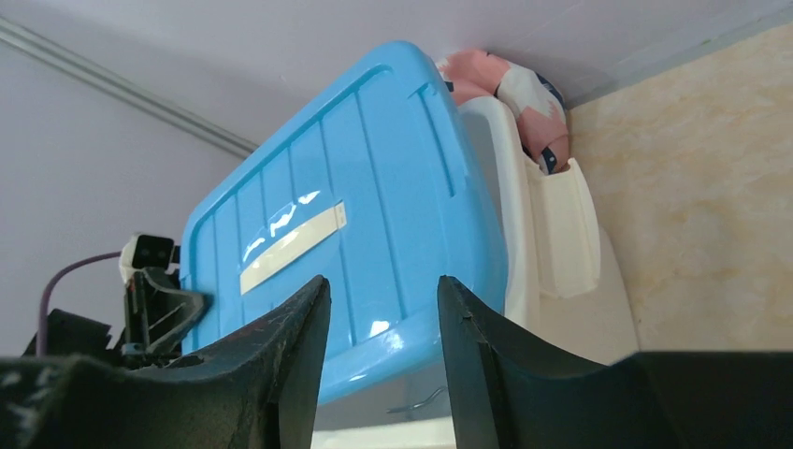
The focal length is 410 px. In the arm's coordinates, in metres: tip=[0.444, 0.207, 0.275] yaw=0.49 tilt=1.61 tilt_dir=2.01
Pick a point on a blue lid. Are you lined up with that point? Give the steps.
Blue lid: pixel (370, 153)
Spot straight below the gripper: (687, 425)
Offset right in the picture ≈ -0.047 m
Offset up in the picture ≈ 0.148 m
Picture right, in the arm's axes = (cos(yaw), sin(yaw)) = (cos(0.49), sin(0.49)) = (0.882, 0.471)
Picture up, in the arm's axes = (-sin(yaw), cos(yaw)) = (-0.471, 0.882)
Move = offset right × picture right + offset up × picture up = -0.047 × (0.882, 0.471) + 0.148 × (-0.471, 0.882) = (-0.111, 0.108) m
New position = tip + move = (0.444, 0.207) + (-0.111, 0.108) = (0.333, 0.315) m
Length of the move = √((-0.111)² + 0.108²) = 0.155 m
Lined up (within 0.02 m)? 0.155 ≥ 0.02, so no
